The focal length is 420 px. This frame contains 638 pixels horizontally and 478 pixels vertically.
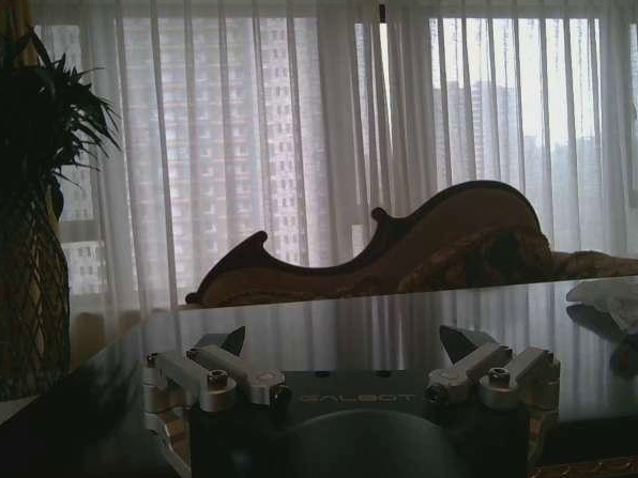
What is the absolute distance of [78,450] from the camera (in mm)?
265

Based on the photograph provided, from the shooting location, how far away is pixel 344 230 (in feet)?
8.256

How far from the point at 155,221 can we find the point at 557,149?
2.505 meters

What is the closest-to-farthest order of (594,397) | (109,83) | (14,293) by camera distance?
(594,397) → (14,293) → (109,83)

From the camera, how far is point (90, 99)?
170.2 cm

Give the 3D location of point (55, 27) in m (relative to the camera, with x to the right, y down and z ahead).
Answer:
(-1.448, -1.164, 2.296)

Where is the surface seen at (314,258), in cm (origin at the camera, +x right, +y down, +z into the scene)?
(-2.9, 11.3, 250.2)

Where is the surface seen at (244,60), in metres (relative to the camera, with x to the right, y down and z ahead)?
(-0.428, -1.028, 2.412)

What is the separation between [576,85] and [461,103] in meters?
0.780

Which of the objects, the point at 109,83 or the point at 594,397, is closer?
the point at 594,397

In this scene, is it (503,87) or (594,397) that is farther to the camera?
(503,87)

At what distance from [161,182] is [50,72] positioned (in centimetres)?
89.5

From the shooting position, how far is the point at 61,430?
293mm

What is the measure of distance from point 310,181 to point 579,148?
5.754 ft

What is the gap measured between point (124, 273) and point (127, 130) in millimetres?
803

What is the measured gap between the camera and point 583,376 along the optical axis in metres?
0.336

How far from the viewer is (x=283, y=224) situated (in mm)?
2471

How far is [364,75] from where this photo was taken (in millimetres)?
2514

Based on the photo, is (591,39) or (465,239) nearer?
(465,239)

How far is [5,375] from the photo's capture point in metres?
1.665

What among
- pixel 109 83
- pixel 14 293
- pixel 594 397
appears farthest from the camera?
pixel 109 83

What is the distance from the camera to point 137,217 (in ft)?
7.797

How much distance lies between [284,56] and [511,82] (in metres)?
1.424
